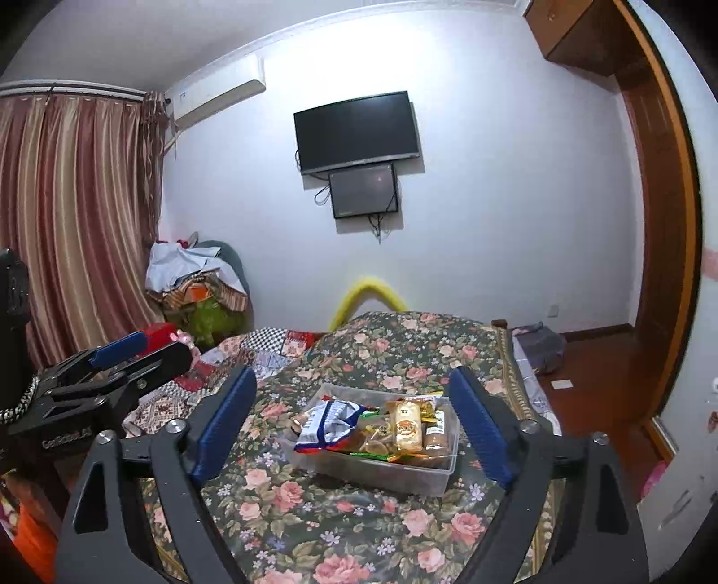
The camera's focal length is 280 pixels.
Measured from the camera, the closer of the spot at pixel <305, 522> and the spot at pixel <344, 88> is the spot at pixel <305, 522>.
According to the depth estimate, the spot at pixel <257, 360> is 1154 mm from the camera.
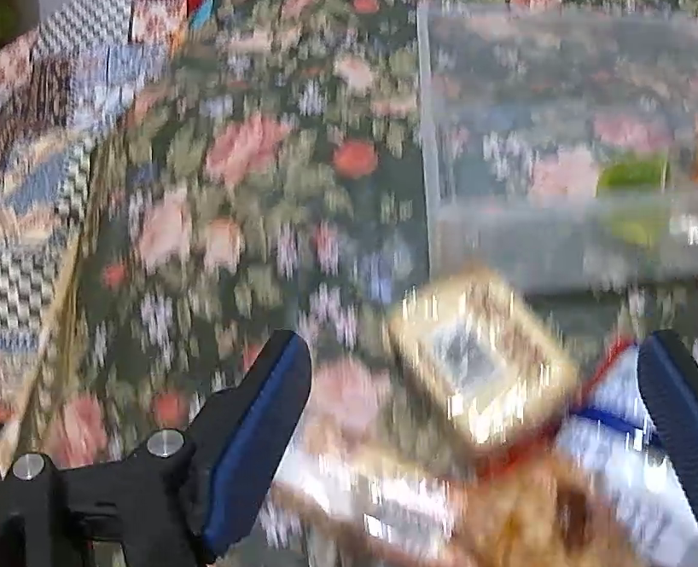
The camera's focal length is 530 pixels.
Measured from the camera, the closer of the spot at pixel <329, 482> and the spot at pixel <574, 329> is the spot at pixel <329, 482>.
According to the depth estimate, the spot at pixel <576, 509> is 151 mm from the camera.
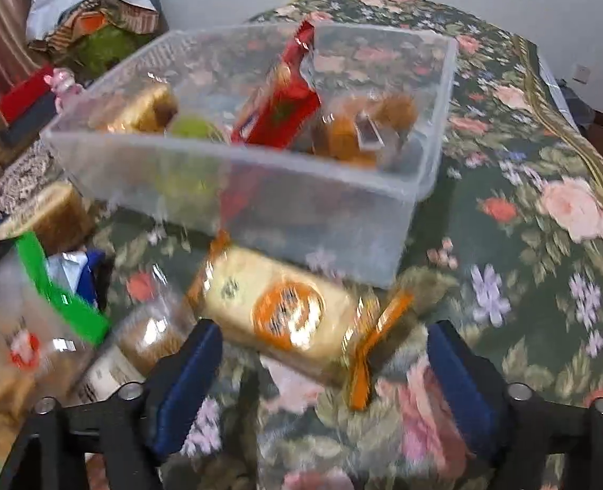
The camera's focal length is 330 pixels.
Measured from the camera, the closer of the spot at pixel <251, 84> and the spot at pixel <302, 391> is the spot at pixel <302, 391>.
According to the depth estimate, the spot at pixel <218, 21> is 1300 mm from the camera.
